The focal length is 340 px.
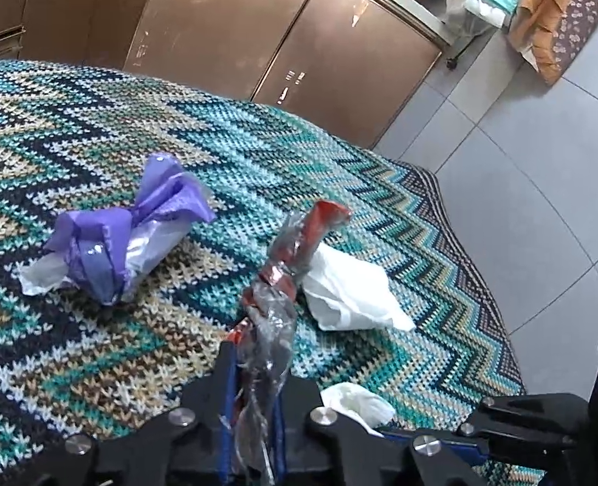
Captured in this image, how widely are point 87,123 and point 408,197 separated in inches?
12.41

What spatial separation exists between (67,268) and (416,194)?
1.172ft

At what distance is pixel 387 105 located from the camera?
3.411 feet

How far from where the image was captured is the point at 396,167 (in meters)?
0.39

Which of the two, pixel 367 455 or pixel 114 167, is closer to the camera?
pixel 367 455

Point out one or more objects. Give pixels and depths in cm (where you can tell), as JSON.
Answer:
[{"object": "purple wrapper", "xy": [127, 238], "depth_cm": 10.1}, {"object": "clear-and-red wrapper", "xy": [286, 271]}]

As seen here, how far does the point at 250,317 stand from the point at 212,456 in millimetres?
61

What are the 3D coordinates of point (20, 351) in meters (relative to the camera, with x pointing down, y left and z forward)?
(0.035, 0.089, 0.077)

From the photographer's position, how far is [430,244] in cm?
31.4

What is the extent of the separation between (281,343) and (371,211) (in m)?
0.20

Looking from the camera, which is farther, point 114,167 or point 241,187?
point 241,187

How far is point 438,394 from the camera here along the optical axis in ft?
0.58

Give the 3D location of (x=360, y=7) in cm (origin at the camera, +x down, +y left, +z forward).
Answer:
(-69.9, -20.7, 81.5)

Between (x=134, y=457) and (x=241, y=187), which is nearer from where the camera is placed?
(x=134, y=457)

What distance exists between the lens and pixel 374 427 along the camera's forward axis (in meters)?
0.13

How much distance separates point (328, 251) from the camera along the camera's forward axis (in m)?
0.18

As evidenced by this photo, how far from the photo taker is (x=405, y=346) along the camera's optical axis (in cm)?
19.0

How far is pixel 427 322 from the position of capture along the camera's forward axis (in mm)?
222
